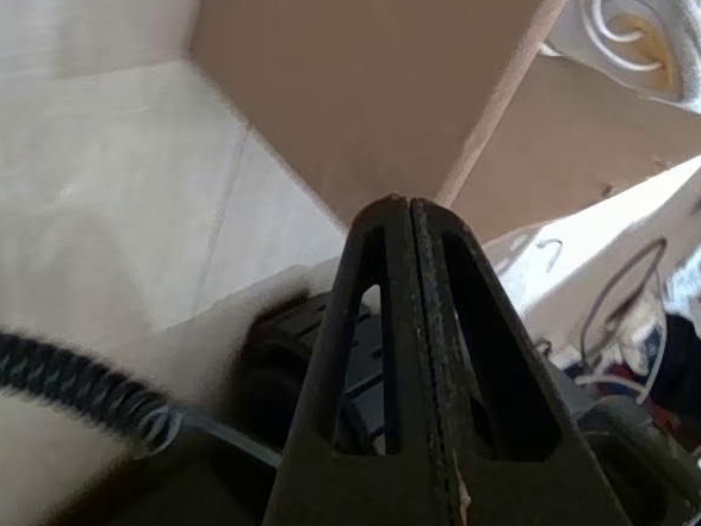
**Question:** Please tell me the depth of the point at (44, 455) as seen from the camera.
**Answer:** ~0.427 metres

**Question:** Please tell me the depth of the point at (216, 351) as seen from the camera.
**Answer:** ~0.483 metres

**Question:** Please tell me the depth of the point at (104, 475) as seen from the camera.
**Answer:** ~0.490 metres

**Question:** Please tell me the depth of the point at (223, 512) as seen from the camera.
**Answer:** ~0.449 metres

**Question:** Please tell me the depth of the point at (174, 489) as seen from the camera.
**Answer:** ~0.463 metres

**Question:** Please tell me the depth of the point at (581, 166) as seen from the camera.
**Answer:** ~0.309 metres

